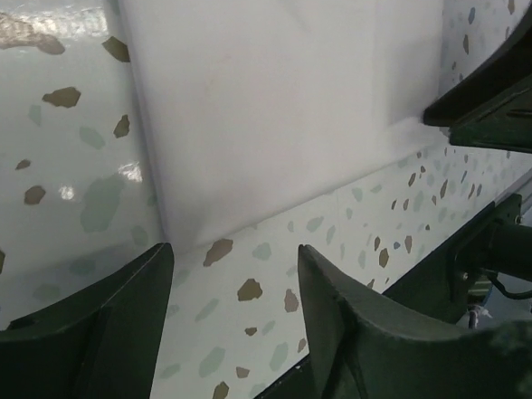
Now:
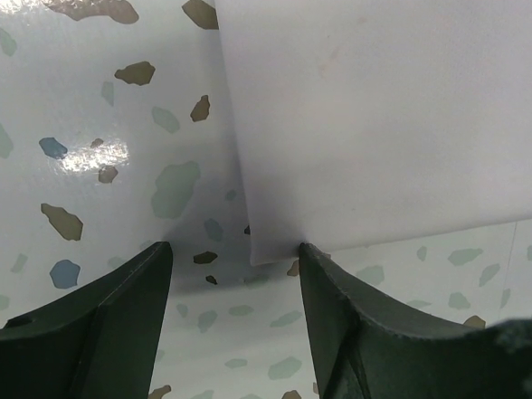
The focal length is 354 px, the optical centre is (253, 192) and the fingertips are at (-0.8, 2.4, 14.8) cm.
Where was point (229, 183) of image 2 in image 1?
[149, 190]
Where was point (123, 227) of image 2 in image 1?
[51, 250]
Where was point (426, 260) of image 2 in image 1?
[294, 231]
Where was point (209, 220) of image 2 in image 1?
[135, 227]
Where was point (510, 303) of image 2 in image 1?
[346, 254]
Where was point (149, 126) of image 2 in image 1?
[77, 144]
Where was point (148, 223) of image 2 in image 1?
[78, 240]
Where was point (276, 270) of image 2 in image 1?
[194, 264]
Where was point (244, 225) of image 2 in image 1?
[165, 227]
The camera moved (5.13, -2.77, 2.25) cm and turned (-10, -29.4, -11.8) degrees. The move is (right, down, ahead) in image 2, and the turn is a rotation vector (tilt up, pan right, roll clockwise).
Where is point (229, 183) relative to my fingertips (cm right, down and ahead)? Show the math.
Same point in image 1: (149, 190)
Lens distortion: small
Corrected for the turn = (149, 190) rotated by (10, 29.4, 11.8) degrees = (343, 125)
Parallax in x = 343 − 229 = 114 px
Pixels from centre = 343 − 253 = 90 px
Depth = (focal length × move right − pixels from centre × move ahead) ÷ parallax = (354 × 5.13 − 90 × 2.25) ÷ 114 = (1816.02 − 202.5) ÷ 114 = 1613.52 ÷ 114 = 14.2 cm
Right of the camera = (x − centre x) × depth ÷ focal length = (229 − 253) × 14.2 ÷ 354 = -1.0 cm
Down from the camera = (y − centre y) × depth ÷ focal length = (183 − 192) × 14.2 ÷ 354 = -0.4 cm
Offset = (right, down, depth) − fingertips = (-1.0, -0.4, 14.2) − (-0.8, 2.4, 14.8) = (-0.2, -2.8, -0.6) cm
Would the fingertips close on that exact spot? no
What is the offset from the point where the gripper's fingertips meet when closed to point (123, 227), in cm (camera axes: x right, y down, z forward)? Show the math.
Same point in image 1: (51, 250)
Lens distortion: small
Corrected for the turn = (51, 250) rotated by (10, 29.4, 11.8) degrees = (250, 164)
Parallax in x = 250 − 123 = 127 px
Pixels from centre = 250 − 253 = -3 px
Depth = (focal length × move right − pixels from centre × move ahead) ÷ parallax = (354 × 5.13 − (-3) × 2.25) ÷ 127 = (1816.02 − (-6.75)) ÷ 127 = 1822.77 ÷ 127 = 14.4 cm
Right of the camera = (x − centre x) × depth ÷ focal length = (123 − 253) × 14.4 ÷ 354 = -5.3 cm
Down from the camera = (y − centre y) × depth ÷ focal length = (227 − 192) × 14.4 ÷ 354 = 1.4 cm
Offset = (right, down, depth) − fingertips = (-5.3, 1.4, 14.4) − (-0.8, 2.4, 14.8) = (-4.5, -1.0, -0.4) cm
Would the fingertips close on that exact spot? maybe
